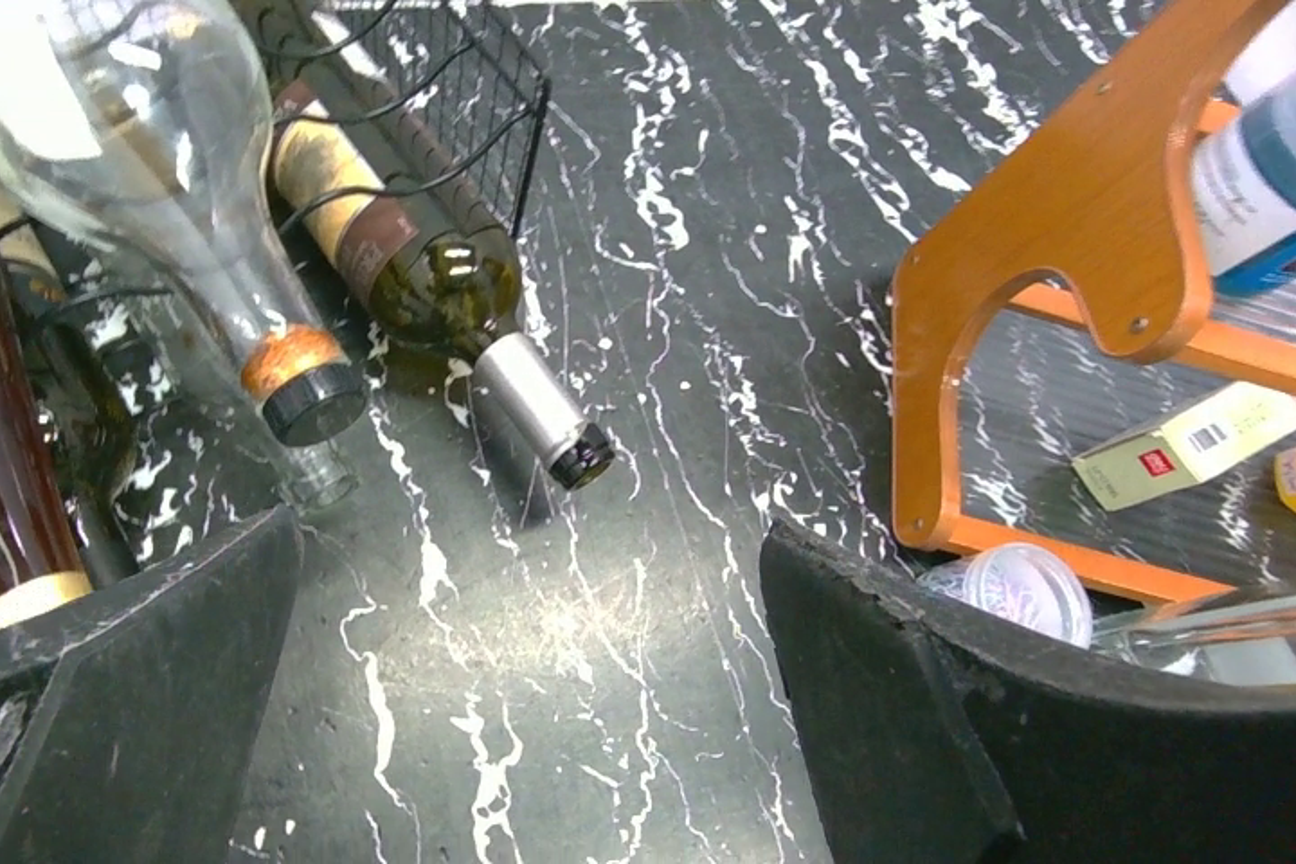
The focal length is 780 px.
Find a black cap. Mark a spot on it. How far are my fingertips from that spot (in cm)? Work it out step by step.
Where the fingertips would meet: pixel (524, 532), depth ≈ 14.9 cm
Black cap: pixel (314, 405), depth ≈ 20.9 cm
Ahead = object depth - fingertip depth = 20.9 - 14.9 = 6.0 cm
Right of the fingertips ≈ -5.7 cm
Down from the fingertips ≈ -2.7 cm
Straight-line distance = √(ahead² + right² + down²) = √(6.0² + (-5.7)² + (-2.7)²) = 8.7 cm
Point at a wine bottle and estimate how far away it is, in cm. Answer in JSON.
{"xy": [87, 418], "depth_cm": 29.9}
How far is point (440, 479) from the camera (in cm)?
37.8
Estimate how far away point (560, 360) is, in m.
0.416
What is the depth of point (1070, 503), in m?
0.442
